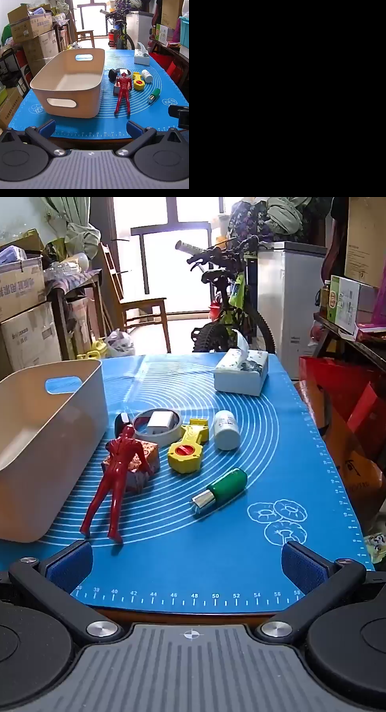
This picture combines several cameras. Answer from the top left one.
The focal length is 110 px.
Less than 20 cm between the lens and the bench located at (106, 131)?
No
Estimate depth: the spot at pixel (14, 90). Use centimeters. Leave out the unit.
84.3
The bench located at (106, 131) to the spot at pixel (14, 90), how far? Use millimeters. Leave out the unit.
992
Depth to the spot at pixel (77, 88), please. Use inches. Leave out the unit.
16.7
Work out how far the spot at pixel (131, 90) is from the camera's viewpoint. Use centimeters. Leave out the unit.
38.7
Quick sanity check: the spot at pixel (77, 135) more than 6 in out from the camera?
Yes
